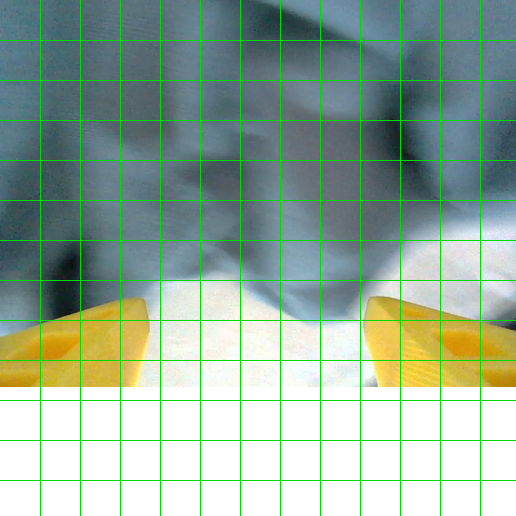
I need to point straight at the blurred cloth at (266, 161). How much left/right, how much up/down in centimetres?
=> Right 0.6 cm, then up 1.3 cm
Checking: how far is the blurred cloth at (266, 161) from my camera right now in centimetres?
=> Roughly 17.2 cm
